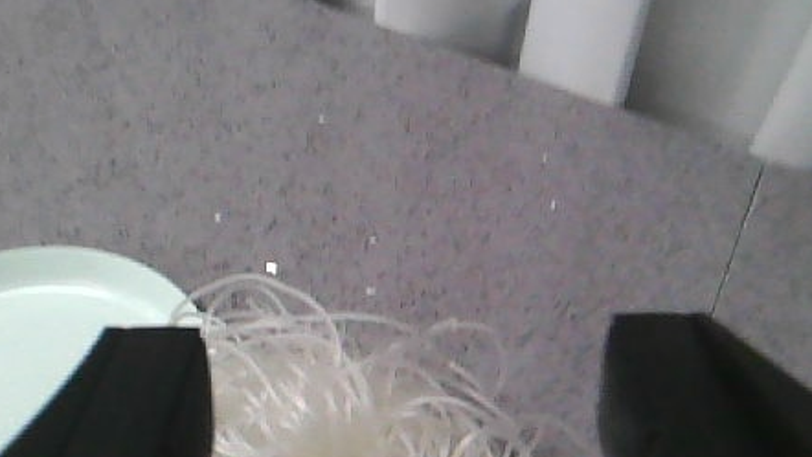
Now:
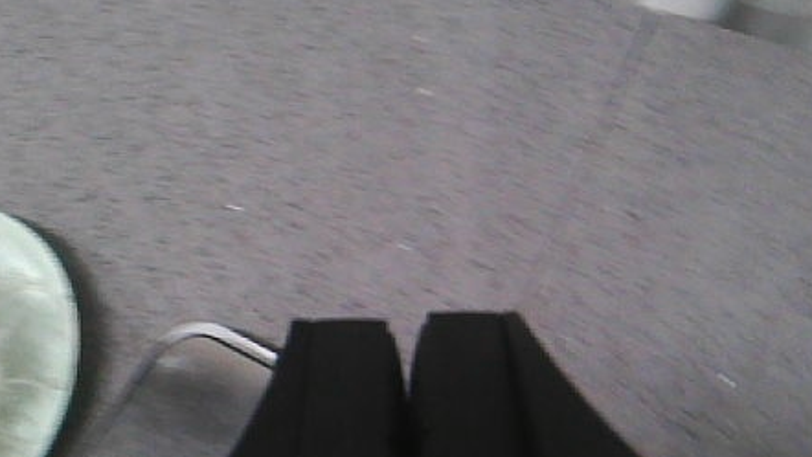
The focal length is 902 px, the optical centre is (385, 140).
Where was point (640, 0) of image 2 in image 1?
[747, 147]
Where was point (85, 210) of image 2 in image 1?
[217, 286]
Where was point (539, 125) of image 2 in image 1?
[664, 249]
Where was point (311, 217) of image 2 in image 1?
[446, 314]
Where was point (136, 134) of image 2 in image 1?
[268, 220]
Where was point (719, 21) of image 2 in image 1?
out of view
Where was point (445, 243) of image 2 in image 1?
[582, 351]
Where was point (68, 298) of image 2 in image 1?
hidden
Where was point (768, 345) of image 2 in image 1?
out of view
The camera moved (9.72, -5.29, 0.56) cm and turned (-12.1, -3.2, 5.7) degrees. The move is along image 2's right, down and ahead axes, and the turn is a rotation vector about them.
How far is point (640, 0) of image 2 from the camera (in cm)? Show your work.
Match in image 1: (747, 147)
Lens distortion: small
Without the rotation = (747, 147) rotated by (12.1, 3.2, -5.7) degrees = (806, -89)
Disparity in x = 806 - 640 = 166 px
Pixels from centre = 806 - 385 = 421 px
Depth = (focal length * move right - pixels from centre * move ahead) / disparity = (902 * 9.72 - 421 * 0.56) / 166 = (8767.44 - 235.76) / 166 = 8531.68 / 166 = 51.4 cm
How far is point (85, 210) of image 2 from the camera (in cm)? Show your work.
Match in image 1: (217, 286)
Lens distortion: small
Without the rotation = (217, 286) rotated by (12.1, 3.2, -5.7) degrees = (276, 107)
Disparity in x = 276 - 85 = 191 px
Pixels from centre = 276 - 385 = -109 px
Depth = (focal length * move right - pixels from centre * move ahead) / disparity = (902 * 9.72 - (-109) * 0.56) / 191 = (8767.44 - (-61.04)) / 191 = 8828.48 / 191 = 46.2 cm
